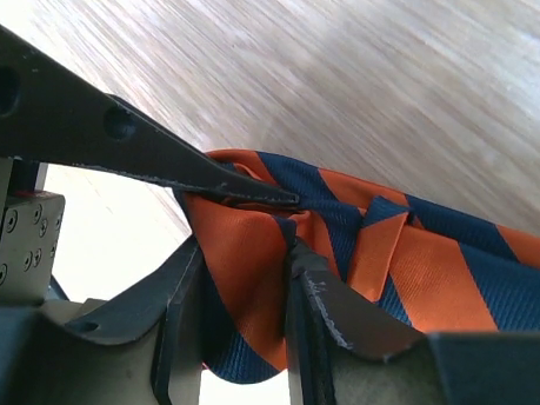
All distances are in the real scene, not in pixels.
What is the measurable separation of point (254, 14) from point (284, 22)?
0.01 metres

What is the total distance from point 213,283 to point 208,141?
9.1 cm

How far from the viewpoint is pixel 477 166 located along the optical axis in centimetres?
13.6

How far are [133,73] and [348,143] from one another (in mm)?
117

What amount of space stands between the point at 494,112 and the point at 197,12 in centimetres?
12.1

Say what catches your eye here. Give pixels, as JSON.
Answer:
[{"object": "tie", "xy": [441, 261]}]

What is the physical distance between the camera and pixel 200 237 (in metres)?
0.12

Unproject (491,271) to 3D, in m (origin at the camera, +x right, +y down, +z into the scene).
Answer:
(0.060, 0.019, 0.127)

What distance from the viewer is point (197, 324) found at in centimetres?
10.7

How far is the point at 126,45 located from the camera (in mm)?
216

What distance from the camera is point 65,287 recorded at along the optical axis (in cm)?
30.1

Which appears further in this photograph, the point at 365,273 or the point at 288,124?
the point at 288,124

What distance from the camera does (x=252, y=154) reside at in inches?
6.79

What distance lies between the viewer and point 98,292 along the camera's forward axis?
27.9 centimetres

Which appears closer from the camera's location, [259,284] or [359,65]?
[259,284]

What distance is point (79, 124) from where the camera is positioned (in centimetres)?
9.5

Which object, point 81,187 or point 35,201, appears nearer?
point 35,201

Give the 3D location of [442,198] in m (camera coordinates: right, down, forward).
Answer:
(0.053, -0.001, 0.144)
